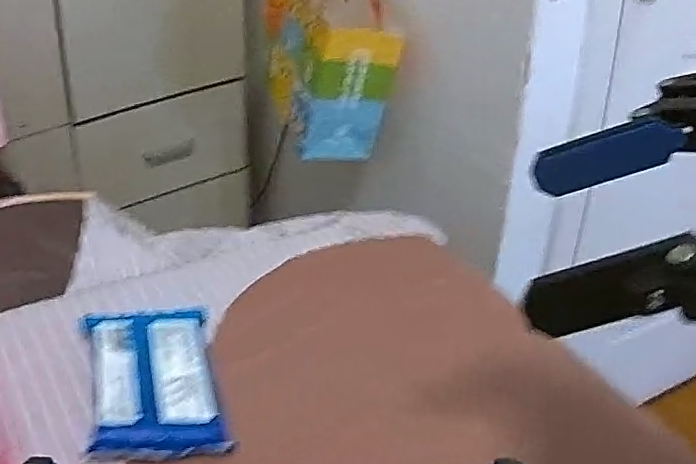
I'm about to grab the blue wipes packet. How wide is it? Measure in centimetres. Best guess: 7.3cm.
